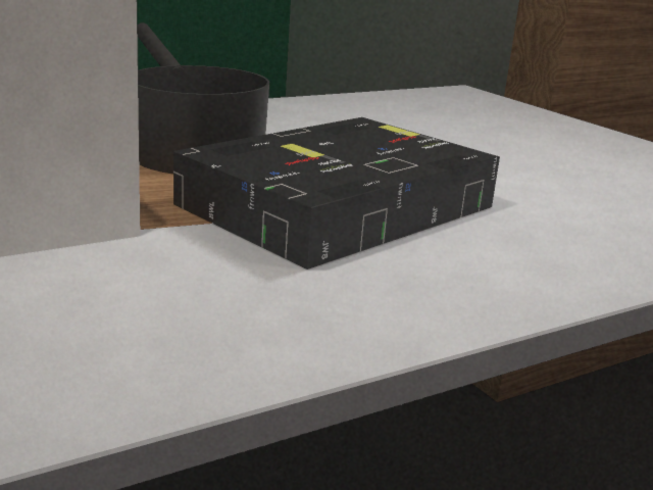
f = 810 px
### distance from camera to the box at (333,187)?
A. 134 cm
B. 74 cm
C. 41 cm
B

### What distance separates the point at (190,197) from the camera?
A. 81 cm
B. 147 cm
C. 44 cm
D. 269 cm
A

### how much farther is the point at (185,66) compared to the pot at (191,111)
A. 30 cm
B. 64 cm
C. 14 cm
C

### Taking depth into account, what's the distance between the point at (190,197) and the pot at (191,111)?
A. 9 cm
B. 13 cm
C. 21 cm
B

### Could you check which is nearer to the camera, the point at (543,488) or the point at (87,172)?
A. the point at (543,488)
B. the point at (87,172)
B

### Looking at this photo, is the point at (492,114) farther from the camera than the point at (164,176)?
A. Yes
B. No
A

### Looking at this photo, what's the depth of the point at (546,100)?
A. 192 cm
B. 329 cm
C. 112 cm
A

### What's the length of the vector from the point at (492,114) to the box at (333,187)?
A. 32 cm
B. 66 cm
B

